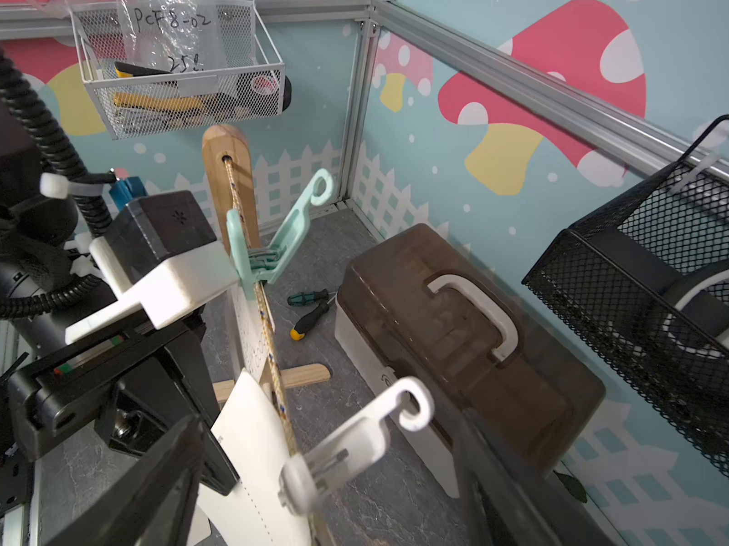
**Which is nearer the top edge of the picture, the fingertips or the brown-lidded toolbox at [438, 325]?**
the brown-lidded toolbox at [438, 325]

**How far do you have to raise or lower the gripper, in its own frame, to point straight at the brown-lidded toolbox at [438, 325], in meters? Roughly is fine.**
0.15 m down

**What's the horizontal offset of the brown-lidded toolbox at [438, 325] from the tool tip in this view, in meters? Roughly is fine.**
0.15 m right

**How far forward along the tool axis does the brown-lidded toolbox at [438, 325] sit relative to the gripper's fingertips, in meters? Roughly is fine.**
0.26 m

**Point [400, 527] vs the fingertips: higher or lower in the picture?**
lower

